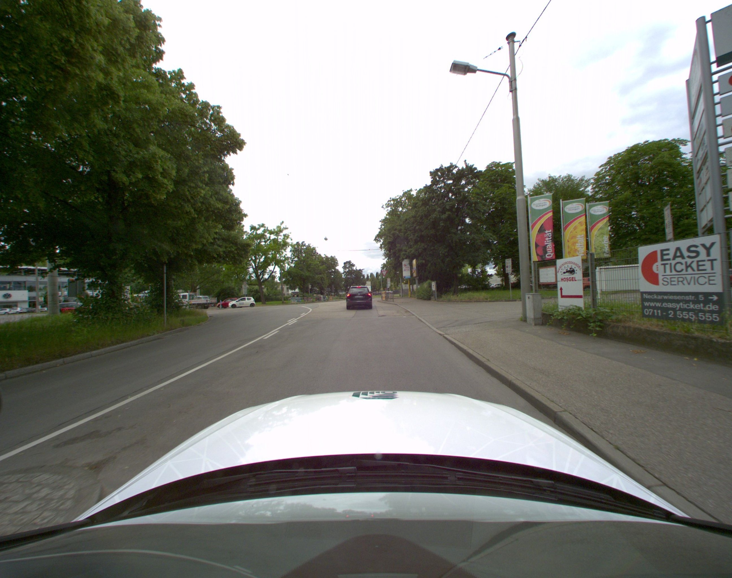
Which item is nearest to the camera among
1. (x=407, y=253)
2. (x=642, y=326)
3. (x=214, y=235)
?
(x=642, y=326)

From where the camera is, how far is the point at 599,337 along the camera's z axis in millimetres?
5819

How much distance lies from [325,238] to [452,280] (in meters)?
15.2

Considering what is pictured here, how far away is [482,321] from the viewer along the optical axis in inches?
382

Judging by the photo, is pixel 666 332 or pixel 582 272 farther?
pixel 582 272

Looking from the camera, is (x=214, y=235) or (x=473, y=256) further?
(x=473, y=256)

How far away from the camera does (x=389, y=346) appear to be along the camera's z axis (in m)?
7.03

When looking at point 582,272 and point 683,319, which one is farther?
point 582,272

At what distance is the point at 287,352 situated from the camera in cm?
679

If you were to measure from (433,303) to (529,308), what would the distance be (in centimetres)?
1186

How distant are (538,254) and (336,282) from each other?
56.9 m

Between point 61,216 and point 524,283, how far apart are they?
17031mm

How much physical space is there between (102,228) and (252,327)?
727cm

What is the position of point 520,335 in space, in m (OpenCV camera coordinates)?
(3.64, 1.16, 6.68)

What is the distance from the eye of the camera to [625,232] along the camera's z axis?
30.9m

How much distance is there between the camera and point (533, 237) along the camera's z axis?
21470mm

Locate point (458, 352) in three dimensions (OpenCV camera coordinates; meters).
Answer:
(1.94, 1.43, 6.05)

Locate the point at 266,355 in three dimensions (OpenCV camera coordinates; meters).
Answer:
(-2.51, 1.62, 6.57)

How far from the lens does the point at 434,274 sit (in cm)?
2657

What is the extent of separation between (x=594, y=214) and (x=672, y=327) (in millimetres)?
25289

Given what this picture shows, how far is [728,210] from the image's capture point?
4429 mm

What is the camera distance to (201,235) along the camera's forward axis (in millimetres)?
16098

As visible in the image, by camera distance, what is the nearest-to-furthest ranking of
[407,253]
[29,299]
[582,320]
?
[582,320] < [407,253] < [29,299]
